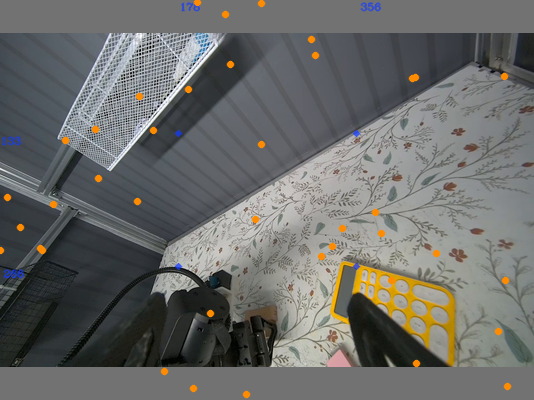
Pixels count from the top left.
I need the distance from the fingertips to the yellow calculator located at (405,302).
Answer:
0.273 metres.
